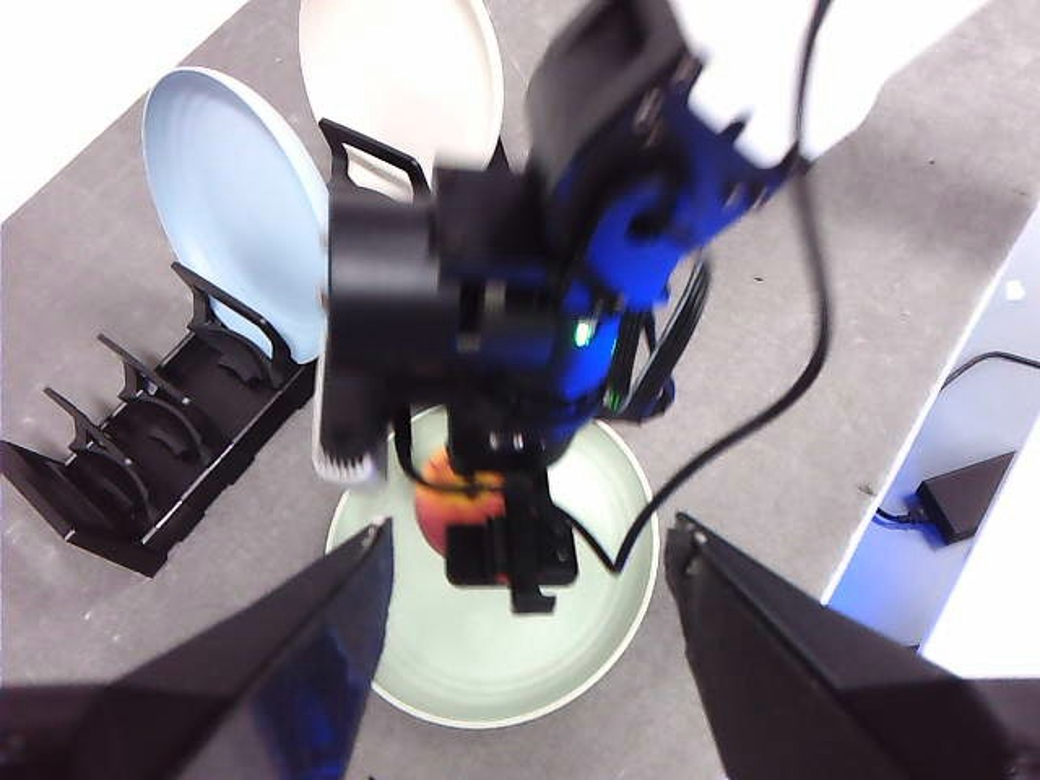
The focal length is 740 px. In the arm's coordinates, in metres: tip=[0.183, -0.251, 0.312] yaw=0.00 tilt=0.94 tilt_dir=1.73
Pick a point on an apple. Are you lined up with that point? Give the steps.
Apple: at (447, 496)
Going straight down, the gripper lands at: (658, 753)
Error right in the image ≈ -0.081 m
Error up in the image ≈ 0.098 m
Image right, in the arm's axes = (cos(yaw), sin(yaw)) = (cos(0.00), sin(0.00)) = (1.000, 0.000)
Image up, in the arm's axes = (-sin(yaw), cos(yaw)) = (0.000, 1.000)
Move = error right * image right + error up * image up = -0.081 * (1.000, 0.000) + 0.098 * (0.000, 1.000) = (-0.081, 0.098) m
New position = tip + move = (0.183, -0.251) + (-0.081, 0.098) = (0.102, -0.153) m
Distance to move = sqrt((-0.081)^2 + 0.098^2) = 0.127 m
Lined up (within 0.02 m)? 0.127 >= 0.02, so no
